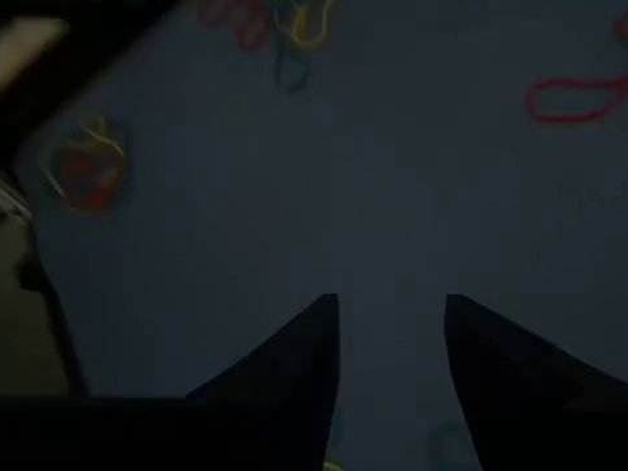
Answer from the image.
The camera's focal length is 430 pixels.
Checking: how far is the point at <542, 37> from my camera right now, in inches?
12.0 inches
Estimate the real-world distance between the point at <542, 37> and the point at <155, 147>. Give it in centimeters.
36.2 centimeters
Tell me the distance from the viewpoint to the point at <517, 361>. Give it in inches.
2.6 inches
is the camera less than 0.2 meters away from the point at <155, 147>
No
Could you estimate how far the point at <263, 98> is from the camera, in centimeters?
40.0 centimeters
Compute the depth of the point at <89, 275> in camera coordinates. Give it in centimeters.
43.5 centimeters
